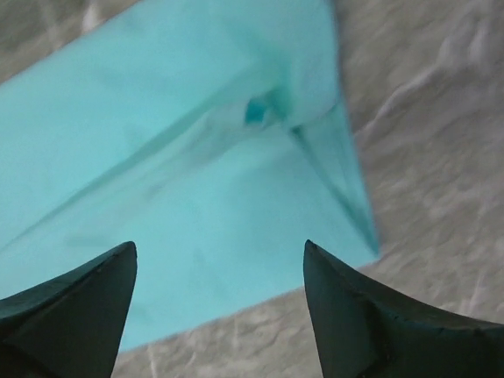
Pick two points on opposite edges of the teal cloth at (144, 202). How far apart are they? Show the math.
Physical span ~ 22.3 cm
Endpoints: (110, 21), (170, 333)
Apparent span = sqrt((170 - 110)**2 + (333 - 21)**2) = 318 px
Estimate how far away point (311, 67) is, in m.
0.20
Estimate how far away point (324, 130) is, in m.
0.20
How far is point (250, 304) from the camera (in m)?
0.25
